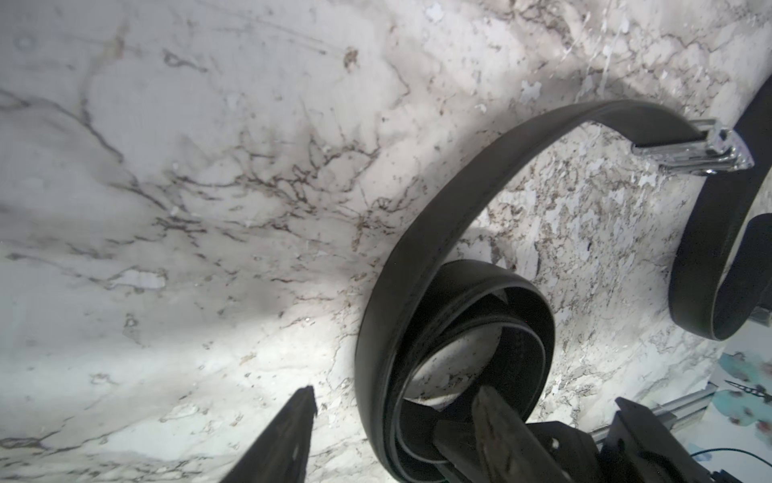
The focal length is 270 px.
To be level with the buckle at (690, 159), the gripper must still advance 0.144 meters.
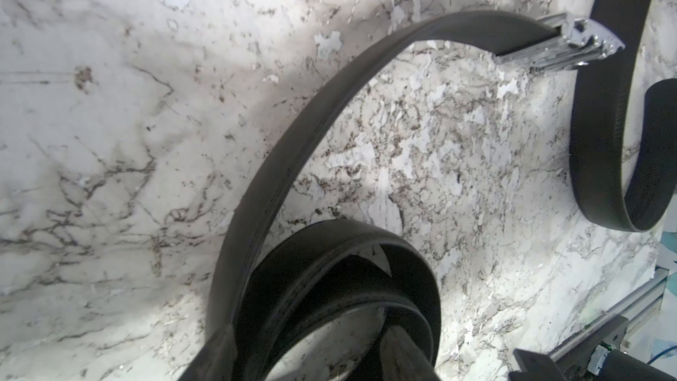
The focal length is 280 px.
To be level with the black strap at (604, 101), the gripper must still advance 0.178 meters.
